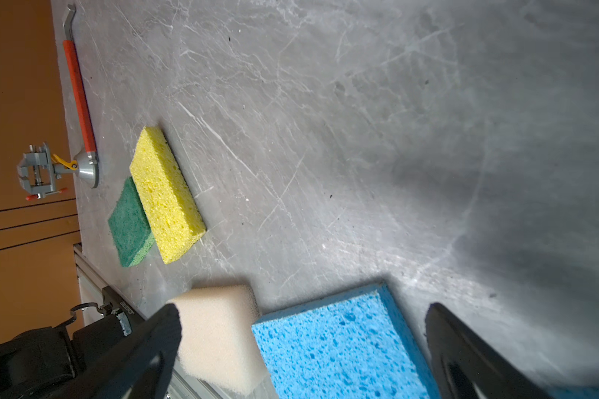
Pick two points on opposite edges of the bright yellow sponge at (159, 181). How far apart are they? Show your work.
True size ≈ 12.8 cm
Edges: (141, 133), (187, 250)
Size in pixels = sqrt((187 - 141)^2 + (250 - 133)^2) = 126 px
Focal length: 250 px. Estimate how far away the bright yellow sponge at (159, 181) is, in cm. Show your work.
Depth = focal length * true size / size in pixels = 250 * 12.8 / 126 = 25.4 cm
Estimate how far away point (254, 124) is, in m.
0.194
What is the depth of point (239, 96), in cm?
20.1
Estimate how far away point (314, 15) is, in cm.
15.4
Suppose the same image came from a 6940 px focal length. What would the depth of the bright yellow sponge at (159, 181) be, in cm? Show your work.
Depth = focal length * true size / size in pixels = 6940 * 12.8 / 126 = 705.0 cm
